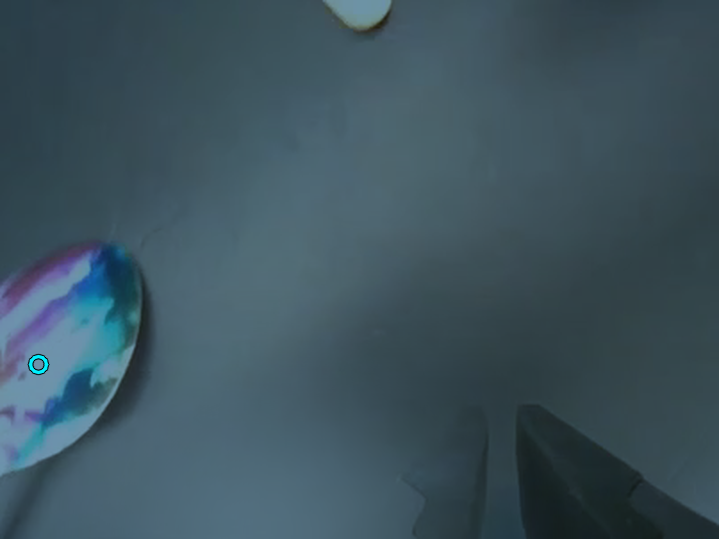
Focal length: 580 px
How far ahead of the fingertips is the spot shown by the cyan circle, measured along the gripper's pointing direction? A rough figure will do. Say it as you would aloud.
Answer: Five centimetres.
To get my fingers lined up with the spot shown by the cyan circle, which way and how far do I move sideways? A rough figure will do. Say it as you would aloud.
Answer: Twelve centimetres left.
